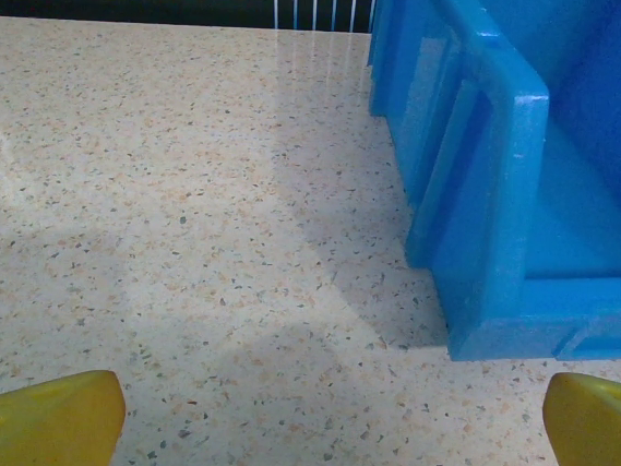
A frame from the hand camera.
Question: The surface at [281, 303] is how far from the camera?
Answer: 19.5 cm

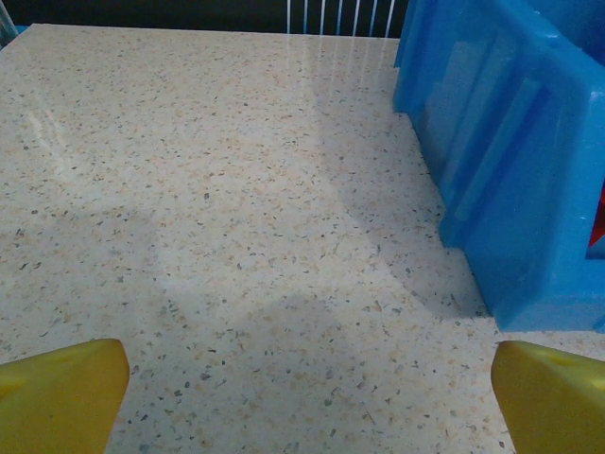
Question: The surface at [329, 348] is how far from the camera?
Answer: 16.8 cm

